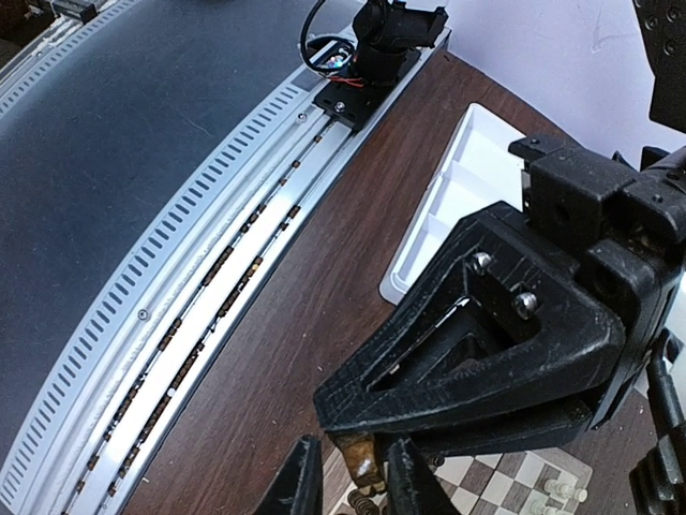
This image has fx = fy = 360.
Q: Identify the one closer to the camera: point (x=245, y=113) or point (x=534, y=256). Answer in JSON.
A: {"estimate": "point (x=534, y=256)"}
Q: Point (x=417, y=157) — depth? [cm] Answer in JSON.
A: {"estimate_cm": 41.9}
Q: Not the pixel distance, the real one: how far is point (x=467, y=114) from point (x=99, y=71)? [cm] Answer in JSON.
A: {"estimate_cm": 49.4}
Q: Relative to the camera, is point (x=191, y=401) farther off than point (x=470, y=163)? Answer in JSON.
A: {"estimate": false}
